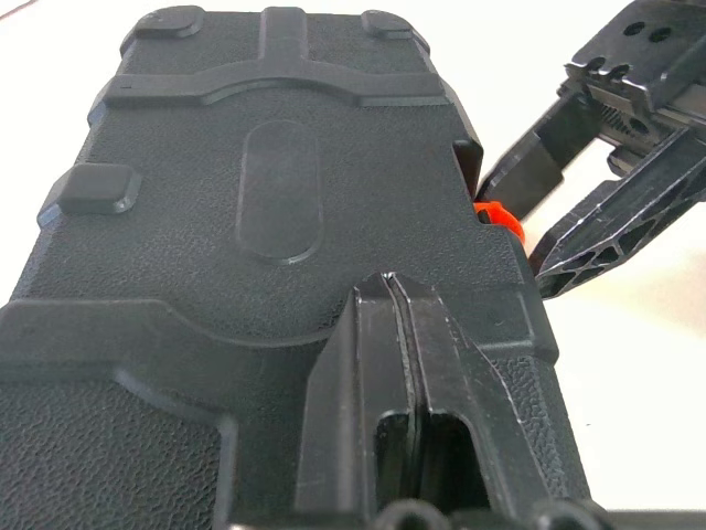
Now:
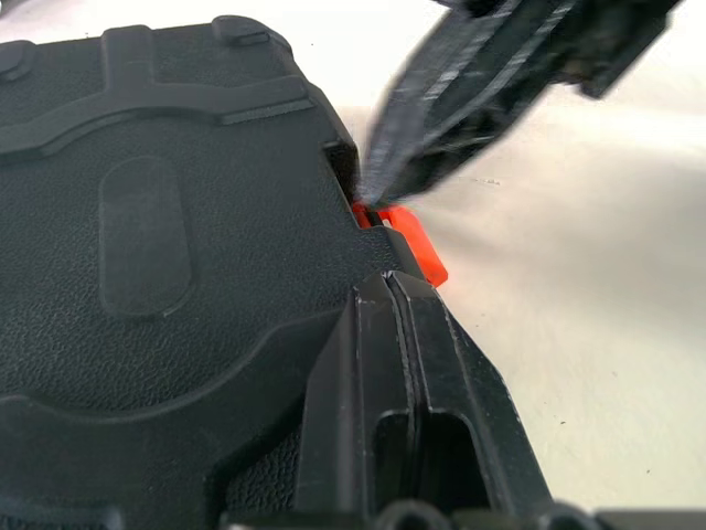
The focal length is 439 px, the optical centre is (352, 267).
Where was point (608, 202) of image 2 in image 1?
hidden
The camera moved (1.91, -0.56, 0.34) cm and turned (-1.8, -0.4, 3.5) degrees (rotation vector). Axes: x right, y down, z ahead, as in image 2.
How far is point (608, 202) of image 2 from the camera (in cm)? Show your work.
Match in image 1: hidden, so can't triangulate
Depth by eye ≈ 17.7 cm
